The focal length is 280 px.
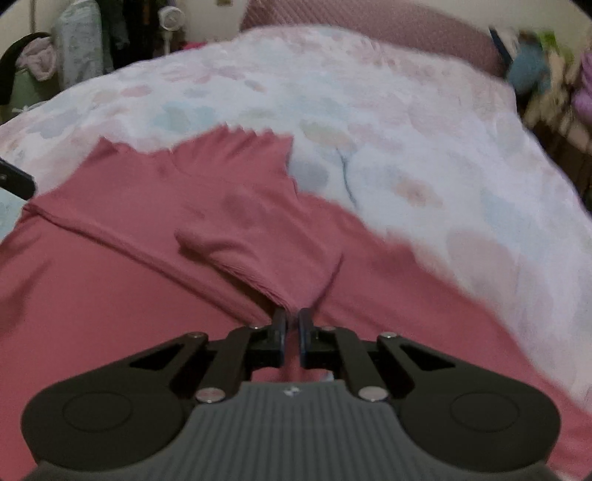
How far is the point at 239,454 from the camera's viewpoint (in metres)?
0.038

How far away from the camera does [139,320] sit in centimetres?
16.7

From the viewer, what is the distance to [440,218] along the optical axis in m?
0.306

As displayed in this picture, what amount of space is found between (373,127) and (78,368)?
55.8 centimetres

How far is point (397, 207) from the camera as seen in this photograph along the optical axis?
313 mm

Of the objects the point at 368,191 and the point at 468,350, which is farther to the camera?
the point at 368,191

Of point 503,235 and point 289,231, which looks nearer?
point 289,231

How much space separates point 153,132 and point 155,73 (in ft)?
1.761

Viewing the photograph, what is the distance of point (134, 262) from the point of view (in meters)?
0.200

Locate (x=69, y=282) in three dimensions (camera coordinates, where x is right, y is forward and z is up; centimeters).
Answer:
(-18.6, 17.5, -2.7)

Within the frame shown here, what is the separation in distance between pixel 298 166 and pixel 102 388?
0.333m

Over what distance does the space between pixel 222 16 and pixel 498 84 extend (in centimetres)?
219.0

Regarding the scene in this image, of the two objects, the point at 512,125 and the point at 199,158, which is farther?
the point at 512,125

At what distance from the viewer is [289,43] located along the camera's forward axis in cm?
117.1

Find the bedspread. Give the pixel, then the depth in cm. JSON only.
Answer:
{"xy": [407, 129], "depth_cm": 50.7}

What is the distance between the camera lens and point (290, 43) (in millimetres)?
1172

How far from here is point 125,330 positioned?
0.160 m

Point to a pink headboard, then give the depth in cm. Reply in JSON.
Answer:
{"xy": [370, 26], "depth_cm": 123.7}

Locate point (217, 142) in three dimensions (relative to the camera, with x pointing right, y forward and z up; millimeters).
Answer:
(-105, 361, 150)
